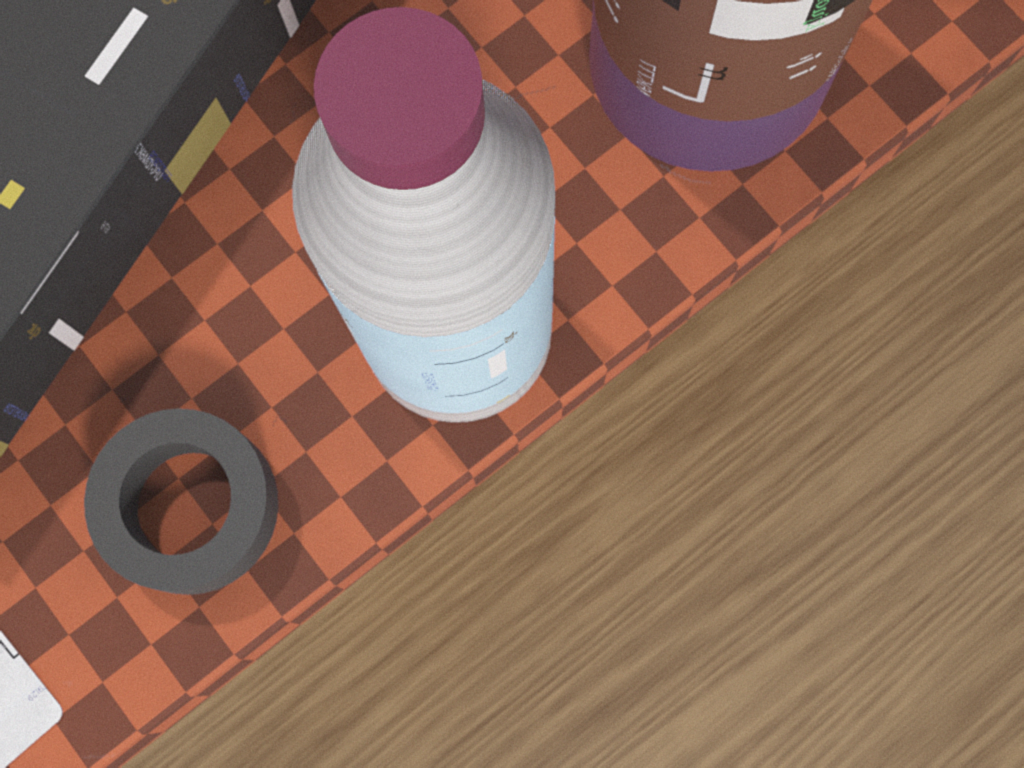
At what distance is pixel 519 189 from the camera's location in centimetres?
28.5

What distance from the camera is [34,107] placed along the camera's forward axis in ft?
1.29

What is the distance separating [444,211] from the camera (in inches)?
10.68

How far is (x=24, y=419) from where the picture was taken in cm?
41.9

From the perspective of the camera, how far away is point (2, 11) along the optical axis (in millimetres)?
399

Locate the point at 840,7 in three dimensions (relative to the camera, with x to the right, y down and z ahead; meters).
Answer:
(0.079, -0.091, 0.338)

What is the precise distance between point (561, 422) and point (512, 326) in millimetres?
826

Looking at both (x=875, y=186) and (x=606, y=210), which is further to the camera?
(x=875, y=186)

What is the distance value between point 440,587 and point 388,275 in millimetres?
865

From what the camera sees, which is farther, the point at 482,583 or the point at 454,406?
the point at 482,583

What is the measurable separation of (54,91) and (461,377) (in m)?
0.14

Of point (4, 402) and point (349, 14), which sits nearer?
point (4, 402)

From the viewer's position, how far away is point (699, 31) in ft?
1.13

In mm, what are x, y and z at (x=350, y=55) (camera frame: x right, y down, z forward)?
(-29, -59, 250)

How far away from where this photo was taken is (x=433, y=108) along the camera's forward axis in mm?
248

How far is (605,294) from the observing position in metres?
0.43

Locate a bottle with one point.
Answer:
(429, 215)

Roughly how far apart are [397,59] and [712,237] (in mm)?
197
